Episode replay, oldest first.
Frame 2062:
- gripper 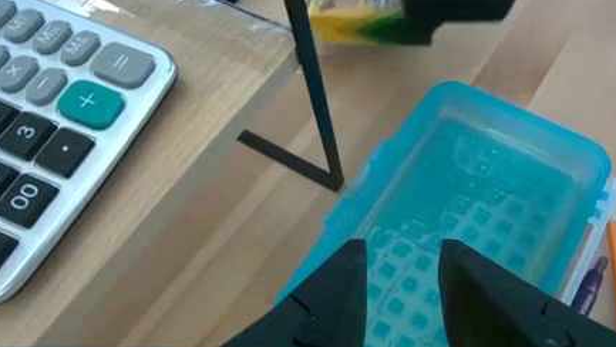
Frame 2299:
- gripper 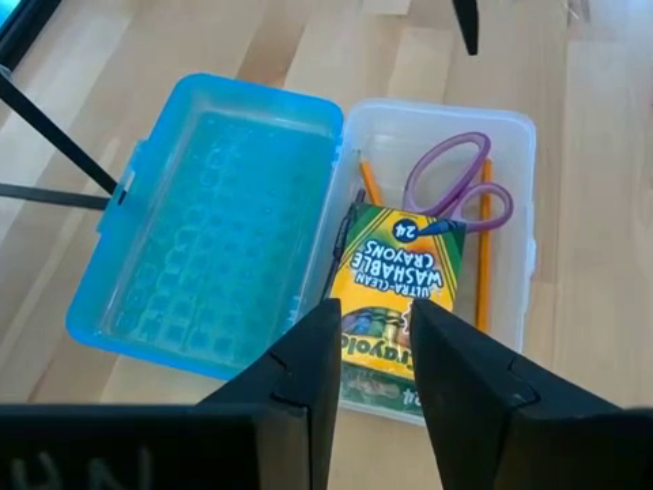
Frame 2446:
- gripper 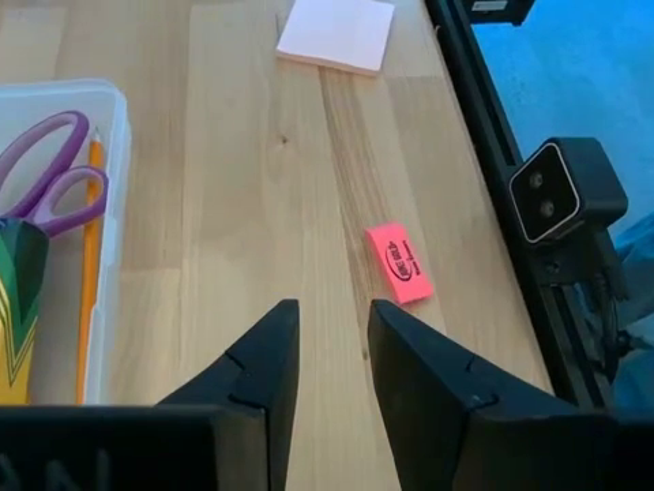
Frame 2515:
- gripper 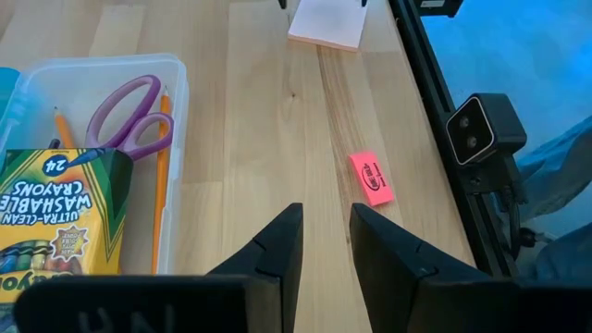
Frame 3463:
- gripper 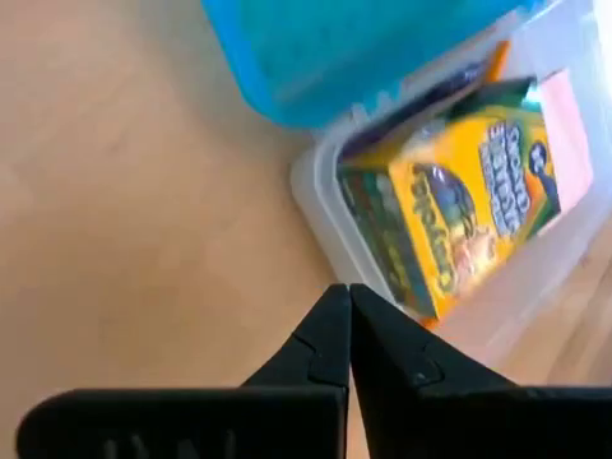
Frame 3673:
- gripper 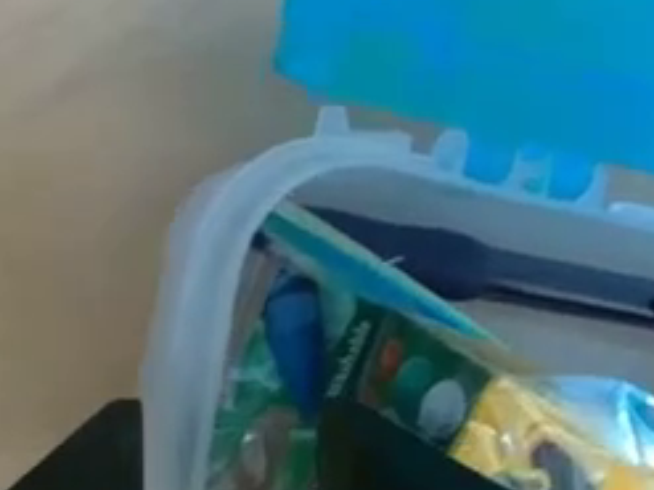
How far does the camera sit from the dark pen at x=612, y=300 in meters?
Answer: 0.160 m
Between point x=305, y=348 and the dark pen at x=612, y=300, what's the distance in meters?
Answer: 0.067 m
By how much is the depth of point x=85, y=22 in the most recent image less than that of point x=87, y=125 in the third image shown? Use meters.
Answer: 0.132 m
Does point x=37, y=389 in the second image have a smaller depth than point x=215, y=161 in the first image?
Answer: nope
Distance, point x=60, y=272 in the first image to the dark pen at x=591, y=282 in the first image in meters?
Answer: 0.283 m
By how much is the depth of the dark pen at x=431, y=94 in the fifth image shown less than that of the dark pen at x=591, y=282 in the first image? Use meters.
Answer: 0.055 m
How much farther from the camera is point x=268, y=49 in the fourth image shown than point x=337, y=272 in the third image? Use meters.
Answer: 0.066 m
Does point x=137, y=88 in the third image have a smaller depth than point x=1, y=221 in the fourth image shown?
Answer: nope
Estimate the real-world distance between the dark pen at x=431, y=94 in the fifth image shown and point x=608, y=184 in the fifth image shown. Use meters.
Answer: 0.229 m
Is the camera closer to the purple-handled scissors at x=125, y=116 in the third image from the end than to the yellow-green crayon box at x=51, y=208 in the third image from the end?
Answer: nope
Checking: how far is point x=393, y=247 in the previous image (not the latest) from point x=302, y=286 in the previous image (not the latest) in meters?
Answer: 0.043 m
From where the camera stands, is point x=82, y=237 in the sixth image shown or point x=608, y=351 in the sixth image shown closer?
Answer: point x=82, y=237 in the sixth image shown
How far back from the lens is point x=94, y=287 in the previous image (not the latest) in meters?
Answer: 0.138 m
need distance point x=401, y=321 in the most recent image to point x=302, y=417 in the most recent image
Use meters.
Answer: 0.018 m
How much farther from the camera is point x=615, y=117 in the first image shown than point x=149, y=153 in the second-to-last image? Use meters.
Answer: 0.184 m
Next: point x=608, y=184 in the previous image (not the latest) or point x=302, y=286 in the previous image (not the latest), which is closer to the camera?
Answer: point x=302, y=286 in the previous image (not the latest)
